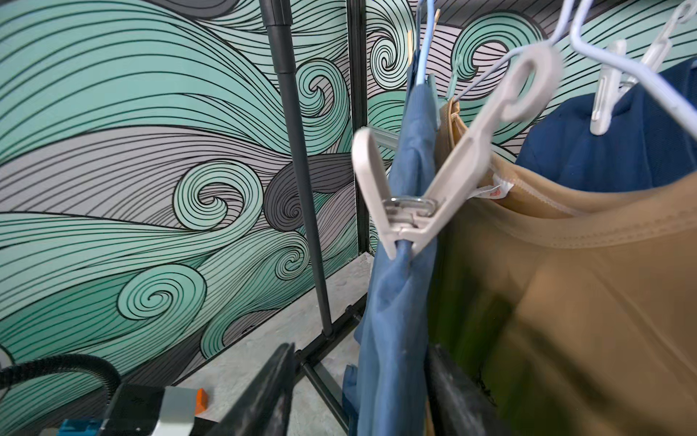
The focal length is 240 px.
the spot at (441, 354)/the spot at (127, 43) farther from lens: the spot at (127, 43)
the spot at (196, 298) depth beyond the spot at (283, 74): 25.9 cm
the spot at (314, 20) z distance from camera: 46.7 cm
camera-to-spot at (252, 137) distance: 49.0 cm
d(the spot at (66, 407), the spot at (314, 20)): 82.6 cm
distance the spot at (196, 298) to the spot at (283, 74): 49.4 cm
